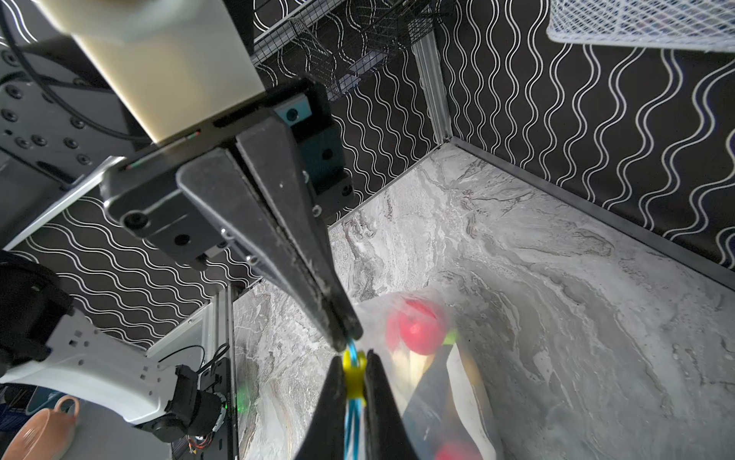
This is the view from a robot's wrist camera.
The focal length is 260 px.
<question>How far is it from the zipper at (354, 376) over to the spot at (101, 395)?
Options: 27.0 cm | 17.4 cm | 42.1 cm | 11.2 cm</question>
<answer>42.1 cm</answer>
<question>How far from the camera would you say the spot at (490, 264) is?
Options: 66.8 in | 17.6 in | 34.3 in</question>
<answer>17.6 in</answer>
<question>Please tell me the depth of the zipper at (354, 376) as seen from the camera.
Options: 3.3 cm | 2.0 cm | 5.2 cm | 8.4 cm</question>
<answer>8.4 cm</answer>
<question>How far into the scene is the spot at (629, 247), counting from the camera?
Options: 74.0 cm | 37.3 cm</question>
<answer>37.3 cm</answer>
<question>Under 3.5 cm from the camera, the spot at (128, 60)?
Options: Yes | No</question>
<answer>No</answer>
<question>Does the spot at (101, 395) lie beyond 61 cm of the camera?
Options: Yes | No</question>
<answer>No</answer>
